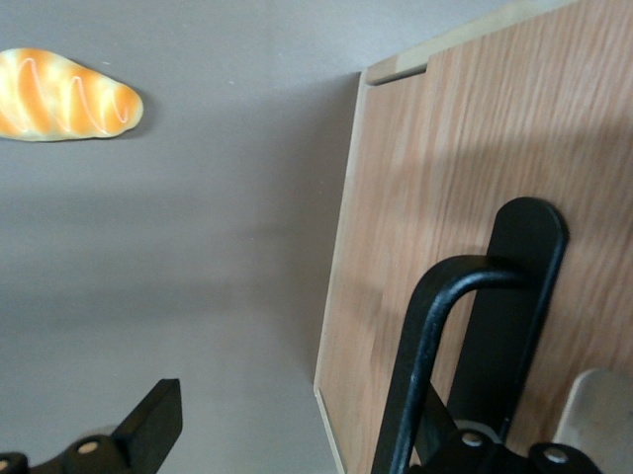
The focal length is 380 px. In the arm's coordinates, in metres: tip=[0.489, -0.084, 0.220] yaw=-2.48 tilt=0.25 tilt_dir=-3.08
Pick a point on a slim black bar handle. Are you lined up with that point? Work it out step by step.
Slim black bar handle: pixel (425, 346)
Going straight down, the gripper lands at: (257, 230)
Error right in the picture ≈ 0.038 m
Error up in the picture ≈ 0.031 m, after correcting for the viewing angle (in raw pixels, the point is below the landing spot)
Picture right, in the arm's axes = (cos(yaw), sin(yaw)) = (cos(-2.48), sin(-2.48)) = (-0.789, -0.614)
Picture up, in the arm's axes = (-sin(yaw), cos(yaw)) = (0.614, -0.789)
Move = error right × picture right + error up × picture up = 0.038 × (-0.789, -0.614) + 0.031 × (0.614, -0.789) = (-0.011, -0.048) m
Goal = tip + move = (0.489, -0.084) + (-0.011, -0.048) = (0.478, -0.132) m
Length of the move = √((-0.011)² + (-0.048)²) = 0.049 m
Lined up (within 0.02 m)? 0.049 ≥ 0.02, so no
